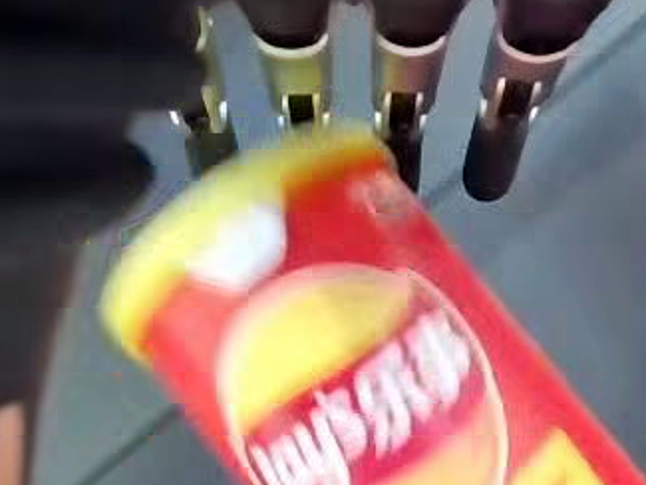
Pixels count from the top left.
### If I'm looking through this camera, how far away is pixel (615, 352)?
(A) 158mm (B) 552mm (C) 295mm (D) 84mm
(C) 295mm

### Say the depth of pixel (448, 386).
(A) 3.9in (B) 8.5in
(A) 3.9in

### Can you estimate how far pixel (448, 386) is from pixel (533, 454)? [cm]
1.7cm

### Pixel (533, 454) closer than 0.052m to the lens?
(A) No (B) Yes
(A) No

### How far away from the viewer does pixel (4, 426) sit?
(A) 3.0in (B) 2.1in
(A) 3.0in

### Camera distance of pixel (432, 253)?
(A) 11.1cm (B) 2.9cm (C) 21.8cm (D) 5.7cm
(A) 11.1cm

